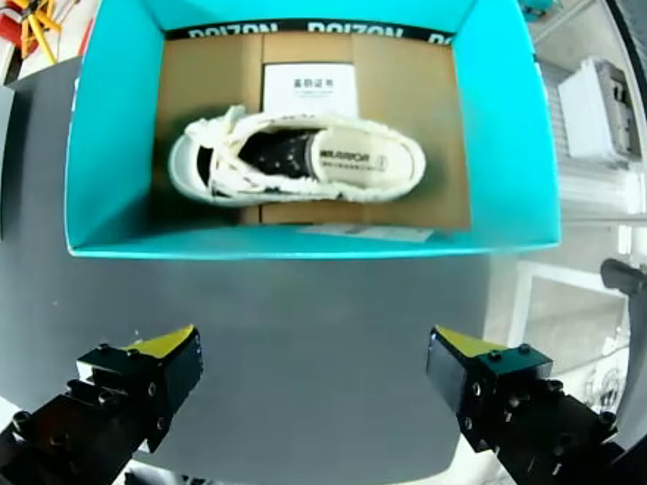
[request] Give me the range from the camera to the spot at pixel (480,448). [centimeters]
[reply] 6.9 centimeters
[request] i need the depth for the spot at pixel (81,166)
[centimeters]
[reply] 19.9 centimeters
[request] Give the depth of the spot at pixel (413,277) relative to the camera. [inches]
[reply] 14.0 inches
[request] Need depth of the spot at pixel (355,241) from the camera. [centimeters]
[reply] 22.9 centimeters
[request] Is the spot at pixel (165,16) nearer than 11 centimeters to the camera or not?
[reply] No
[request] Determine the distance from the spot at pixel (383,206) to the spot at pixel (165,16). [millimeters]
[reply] 352 millimeters
